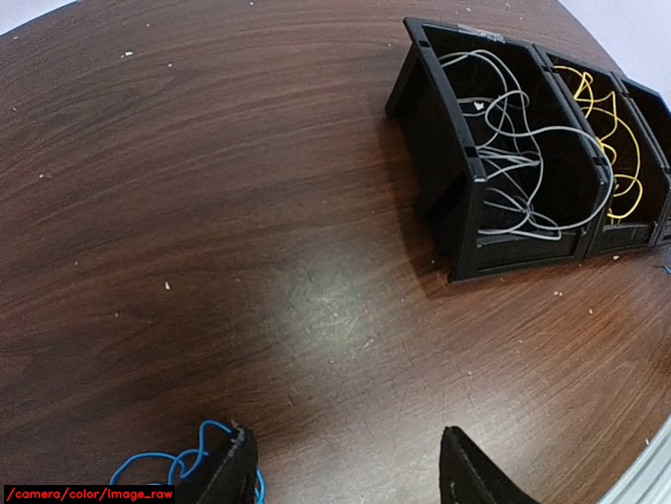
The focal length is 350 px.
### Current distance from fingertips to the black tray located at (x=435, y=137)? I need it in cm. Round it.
19 cm

